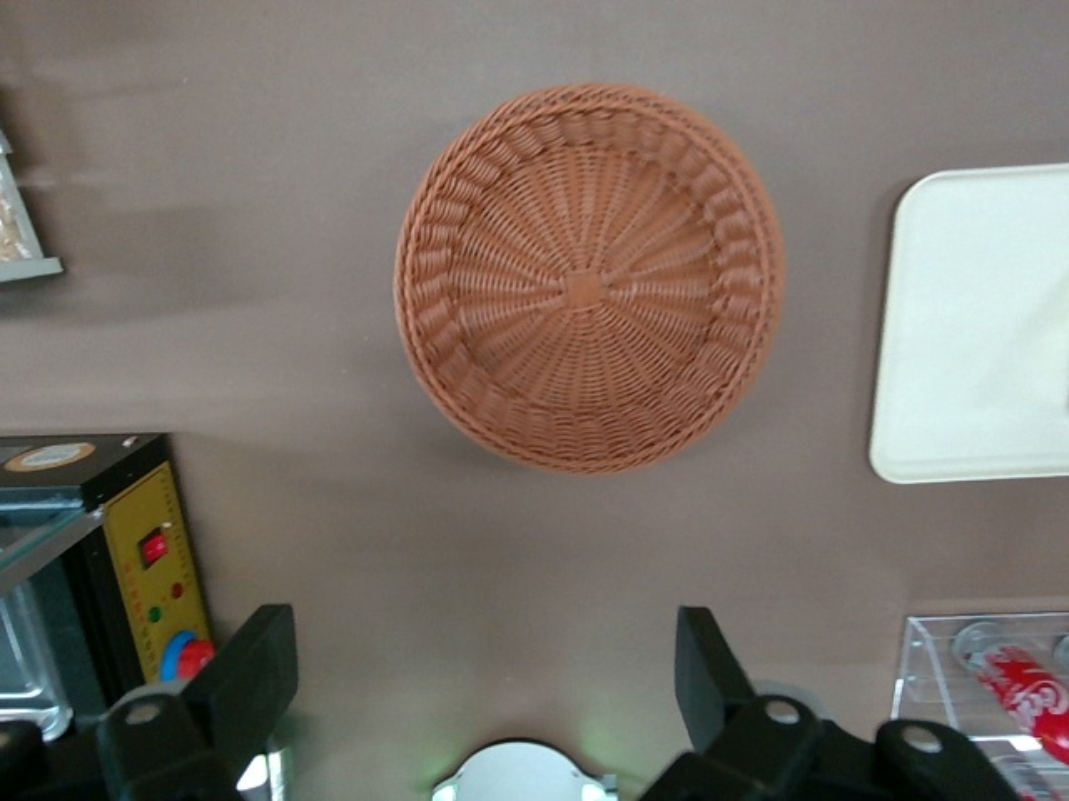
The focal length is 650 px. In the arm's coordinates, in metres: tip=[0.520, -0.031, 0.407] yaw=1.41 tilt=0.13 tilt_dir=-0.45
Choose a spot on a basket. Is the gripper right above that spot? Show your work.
Basket: pixel (588, 291)
Going straight down, the gripper lands at: (538, 336)
Gap right in the image ≈ 0.041 m
Gap up in the image ≈ 0.038 m
Image right, in the arm's axes = (cos(yaw), sin(yaw)) = (cos(1.41), sin(1.41)) = (0.160, 0.987)
Image up, in the arm's axes = (-sin(yaw), cos(yaw)) = (-0.987, 0.160)
Move = gap right · image right + gap up · image up = 0.041 · (0.160, 0.987) + 0.038 · (-0.987, 0.160) = (-0.031, 0.047) m
Target = tip + move = (0.520, -0.031) + (-0.031, 0.047) = (0.489, 0.016) m
Length of the move = √((-0.031)² + 0.047²) = 0.056 m
Lined up (within 0.02 m)? 0.056 ≥ 0.02, so no
